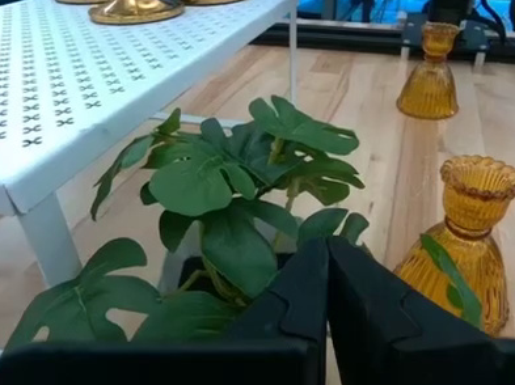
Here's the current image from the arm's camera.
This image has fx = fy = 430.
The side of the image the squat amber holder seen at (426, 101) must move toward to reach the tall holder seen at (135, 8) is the left.
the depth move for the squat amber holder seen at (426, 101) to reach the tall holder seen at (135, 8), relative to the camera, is closer
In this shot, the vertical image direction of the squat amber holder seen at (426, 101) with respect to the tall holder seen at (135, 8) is down.
